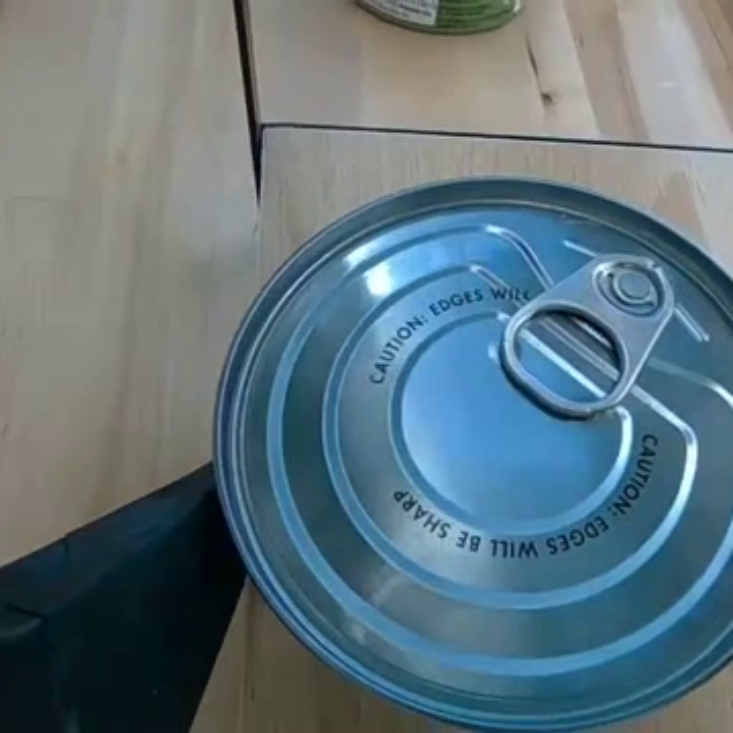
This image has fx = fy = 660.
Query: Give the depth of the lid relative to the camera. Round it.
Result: 9 cm
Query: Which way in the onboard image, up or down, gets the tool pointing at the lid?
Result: up
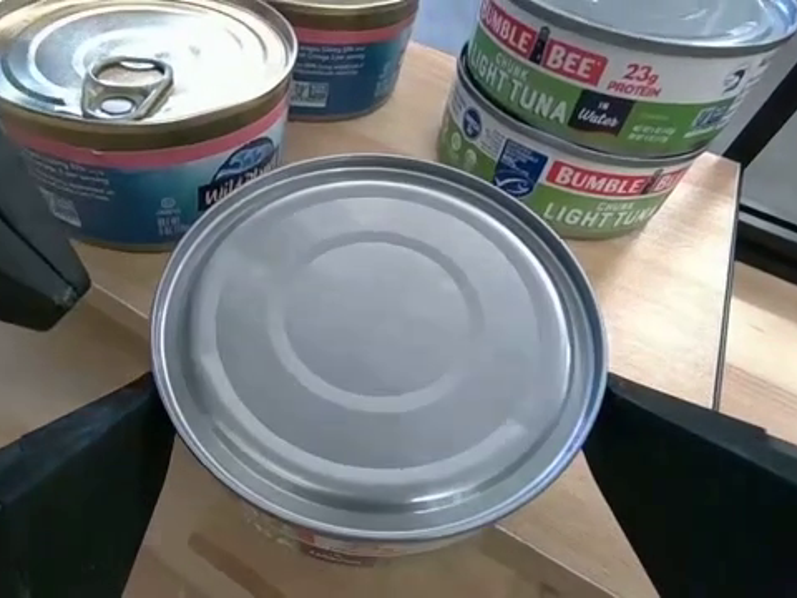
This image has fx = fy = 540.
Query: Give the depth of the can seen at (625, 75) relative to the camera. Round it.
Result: 13 cm
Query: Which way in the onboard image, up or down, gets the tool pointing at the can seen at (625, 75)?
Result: up
